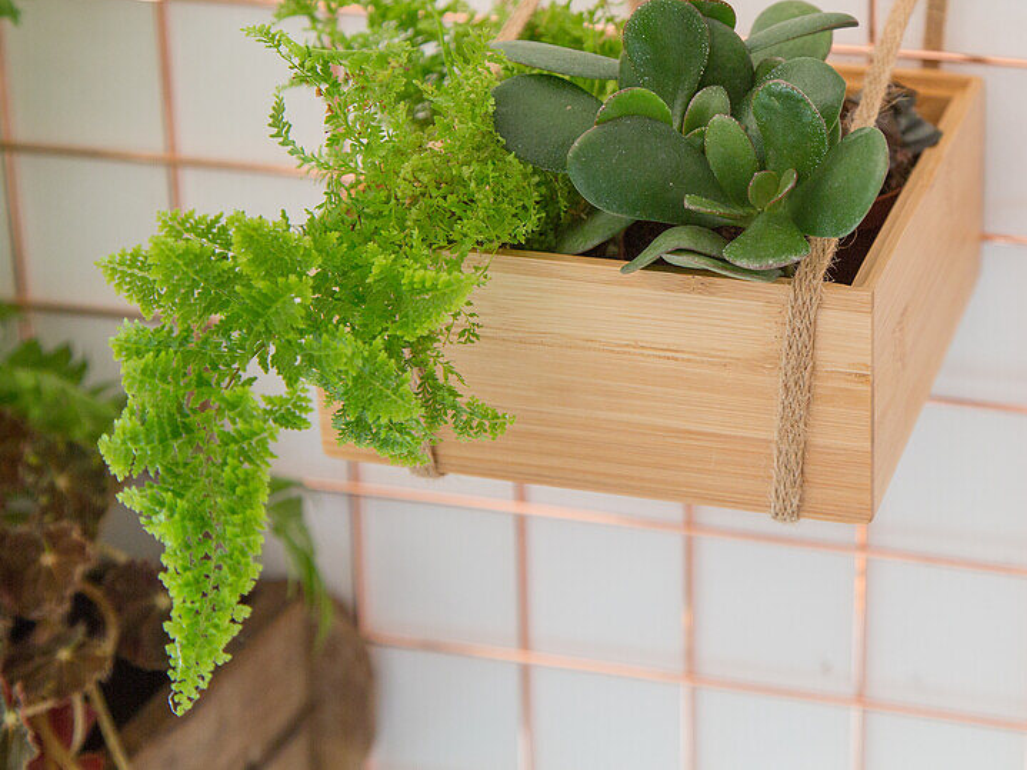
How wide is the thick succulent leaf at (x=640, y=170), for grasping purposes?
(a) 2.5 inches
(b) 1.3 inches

b

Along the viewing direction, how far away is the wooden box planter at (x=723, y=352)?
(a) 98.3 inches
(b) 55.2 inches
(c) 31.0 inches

c

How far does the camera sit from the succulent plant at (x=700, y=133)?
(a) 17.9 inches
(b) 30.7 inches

b

